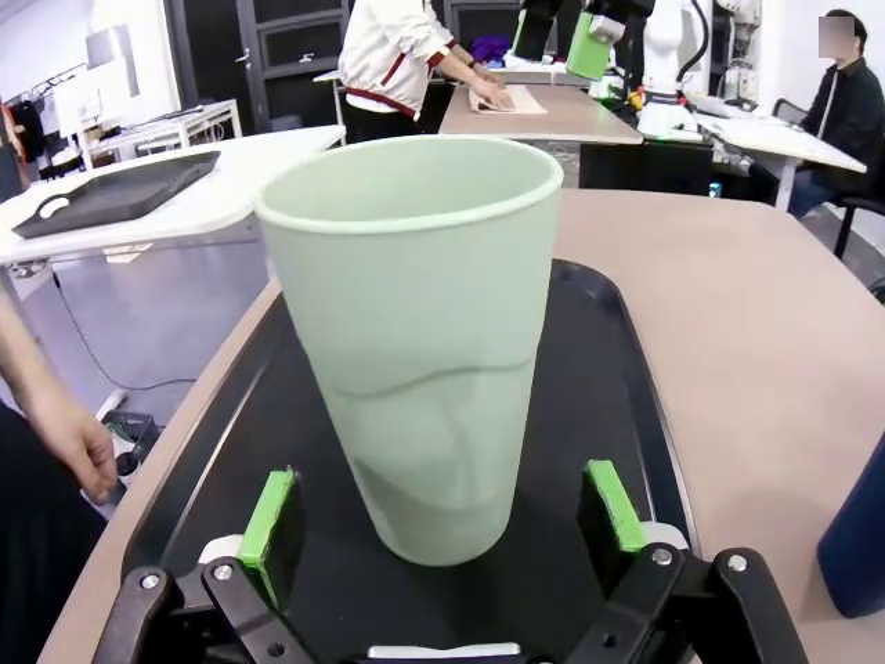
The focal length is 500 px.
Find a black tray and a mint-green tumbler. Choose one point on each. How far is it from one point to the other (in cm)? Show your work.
Black tray: at (127, 194), depth ≈ 72.0 cm
Mint-green tumbler: at (410, 245), depth ≈ 10.3 cm
Offset across the image ≈ 58.4 cm
Depth offset = 72.0 - 10.3 = 61.7 cm
Distance = sqrt(offset across the image^2 + depth offset^2) = sqrt(58.4^2 + 61.7^2) = 85.0 cm
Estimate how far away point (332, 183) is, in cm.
15.5
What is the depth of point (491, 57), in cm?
314.0
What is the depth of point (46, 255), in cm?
67.9
